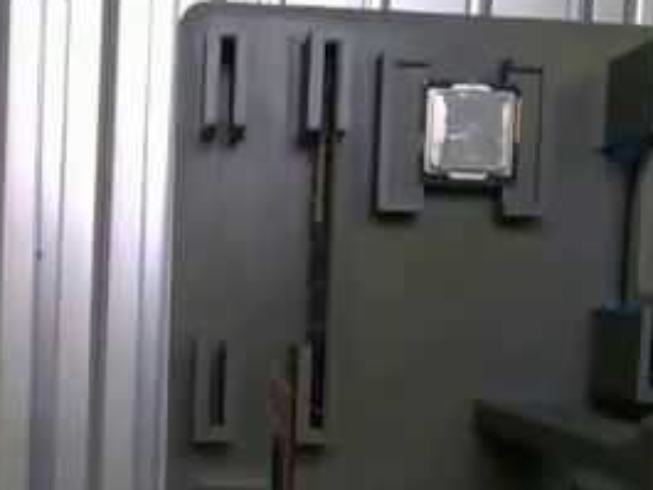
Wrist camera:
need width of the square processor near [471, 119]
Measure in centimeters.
Roughly 3.4 centimeters.
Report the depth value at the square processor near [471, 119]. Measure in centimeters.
Approximately 34.7 centimeters.
